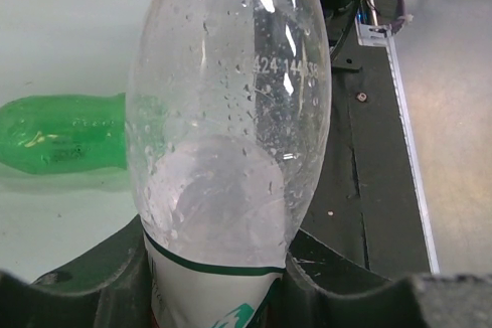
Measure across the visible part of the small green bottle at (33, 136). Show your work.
Physical size ≈ 5.7 cm
Endpoints: (32, 97), (34, 173)
Size in the image = √((34 − 32)² + (173 − 97)²) = 76 px
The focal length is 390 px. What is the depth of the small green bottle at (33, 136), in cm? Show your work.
Distance from the camera = focal length × physical size ÷ size in the image = 390 × 5.7 ÷ 76 = 29.2 cm
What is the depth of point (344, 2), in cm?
40.7
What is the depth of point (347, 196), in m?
0.35
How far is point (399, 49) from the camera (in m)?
0.44
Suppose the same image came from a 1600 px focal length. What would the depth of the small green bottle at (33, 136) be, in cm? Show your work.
Distance from the camera = focal length × physical size ÷ size in the image = 1600 × 5.7 ÷ 76 = 120.0 cm
